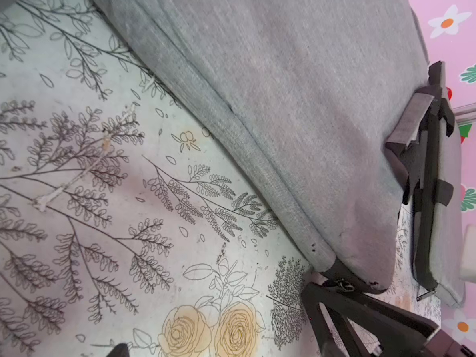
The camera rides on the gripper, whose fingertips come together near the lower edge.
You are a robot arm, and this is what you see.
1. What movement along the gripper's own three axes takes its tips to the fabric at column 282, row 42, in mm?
Right 32 millimetres, up 95 millimetres, forward 119 millimetres
